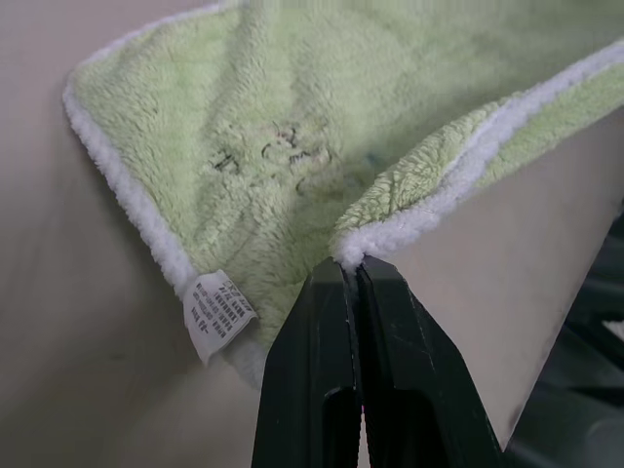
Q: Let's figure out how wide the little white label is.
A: Roughly 0.7 inches.
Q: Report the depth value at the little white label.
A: About 4.3 inches from the camera.
